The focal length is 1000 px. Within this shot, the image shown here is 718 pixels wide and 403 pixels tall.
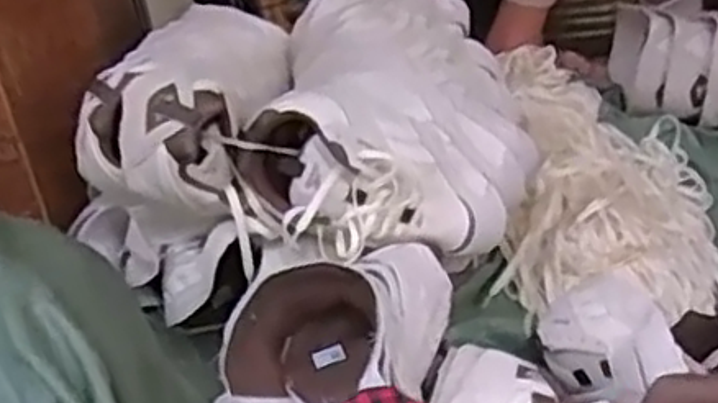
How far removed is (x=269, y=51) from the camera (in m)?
1.075

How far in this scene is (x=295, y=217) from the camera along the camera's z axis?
892 mm

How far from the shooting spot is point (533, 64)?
1.348 meters

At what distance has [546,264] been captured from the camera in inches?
40.24

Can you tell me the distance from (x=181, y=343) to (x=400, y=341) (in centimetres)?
31.7

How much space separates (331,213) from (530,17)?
0.668 metres

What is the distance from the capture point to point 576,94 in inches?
52.23

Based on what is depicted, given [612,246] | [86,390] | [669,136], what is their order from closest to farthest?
[86,390], [612,246], [669,136]

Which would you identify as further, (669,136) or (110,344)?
(669,136)

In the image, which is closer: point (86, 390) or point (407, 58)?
point (86, 390)

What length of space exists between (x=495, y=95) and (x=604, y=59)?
48.5cm

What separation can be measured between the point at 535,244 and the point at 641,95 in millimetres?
353

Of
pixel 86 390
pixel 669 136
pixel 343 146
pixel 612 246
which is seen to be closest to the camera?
pixel 86 390

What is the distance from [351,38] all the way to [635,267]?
0.372 metres

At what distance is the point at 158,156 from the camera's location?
84.5 cm

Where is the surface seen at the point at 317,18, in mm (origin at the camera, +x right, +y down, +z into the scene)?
(-44, -195, 1069)

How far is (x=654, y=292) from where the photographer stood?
98.4 centimetres

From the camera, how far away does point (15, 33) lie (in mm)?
1004

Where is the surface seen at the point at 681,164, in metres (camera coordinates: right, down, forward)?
(0.396, -0.045, 1.208)

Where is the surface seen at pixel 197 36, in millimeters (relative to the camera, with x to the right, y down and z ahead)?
(-168, -172, 1052)

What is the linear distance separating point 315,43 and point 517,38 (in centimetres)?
48.5

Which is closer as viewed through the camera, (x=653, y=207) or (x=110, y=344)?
(x=110, y=344)

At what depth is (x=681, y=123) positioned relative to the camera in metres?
1.261
